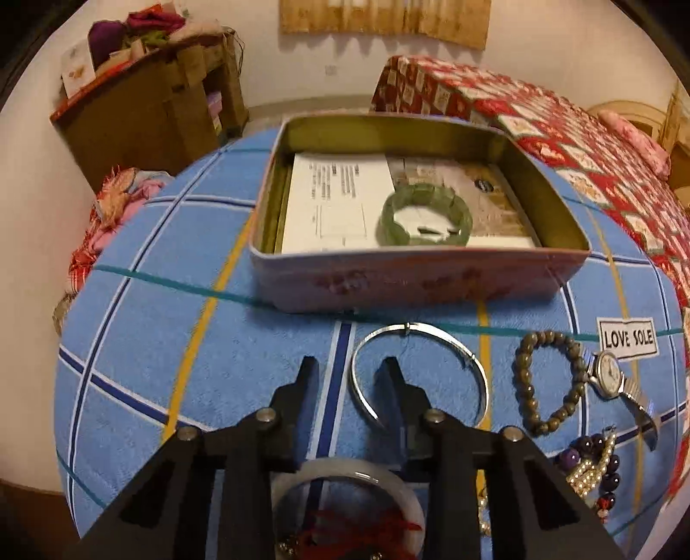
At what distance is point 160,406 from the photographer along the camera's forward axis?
10.8cm

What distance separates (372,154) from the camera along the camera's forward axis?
0.22 meters

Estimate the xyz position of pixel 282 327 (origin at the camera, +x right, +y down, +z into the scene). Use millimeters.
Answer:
(-35, 16, 139)

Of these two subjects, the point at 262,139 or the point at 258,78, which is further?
the point at 258,78

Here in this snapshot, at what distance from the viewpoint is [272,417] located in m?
0.08

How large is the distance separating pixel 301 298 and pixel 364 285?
32mm

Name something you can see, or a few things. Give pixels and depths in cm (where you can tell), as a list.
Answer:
- tin box (414, 280): 12.3 cm
- silver bangle (479, 379)

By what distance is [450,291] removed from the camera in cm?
13.3

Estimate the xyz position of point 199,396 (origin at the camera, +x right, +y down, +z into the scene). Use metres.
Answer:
(-0.077, 0.051, 0.115)

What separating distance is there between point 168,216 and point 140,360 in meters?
0.12

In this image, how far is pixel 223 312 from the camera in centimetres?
14.1

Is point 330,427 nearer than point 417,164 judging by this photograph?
Yes

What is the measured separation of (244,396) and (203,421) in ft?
0.09

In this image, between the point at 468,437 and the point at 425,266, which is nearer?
the point at 468,437

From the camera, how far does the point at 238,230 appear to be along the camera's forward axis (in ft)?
0.57

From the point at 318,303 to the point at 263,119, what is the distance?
213.5 centimetres

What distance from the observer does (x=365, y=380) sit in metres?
0.12

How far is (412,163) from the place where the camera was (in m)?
0.21
